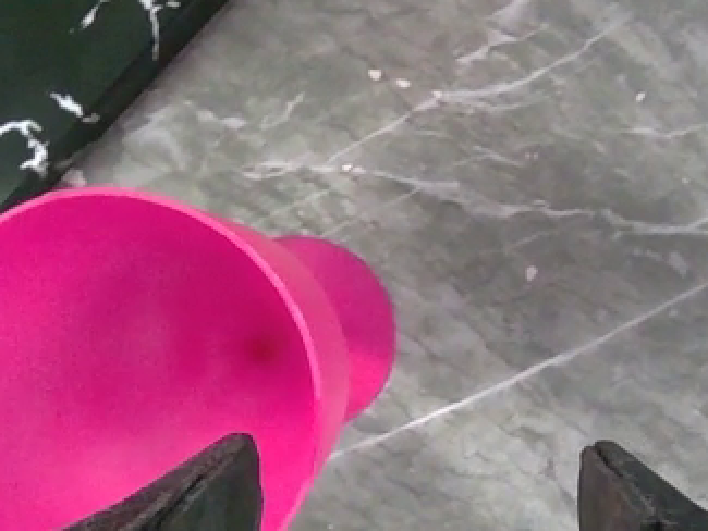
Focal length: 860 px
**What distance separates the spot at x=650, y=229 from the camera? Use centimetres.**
30.8 centimetres

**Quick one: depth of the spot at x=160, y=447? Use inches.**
9.3 inches

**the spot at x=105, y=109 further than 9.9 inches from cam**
Yes

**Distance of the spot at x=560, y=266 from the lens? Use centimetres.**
31.4 centimetres

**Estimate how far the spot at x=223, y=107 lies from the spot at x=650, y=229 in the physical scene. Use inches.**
6.5 inches

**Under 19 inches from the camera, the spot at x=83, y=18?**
Yes

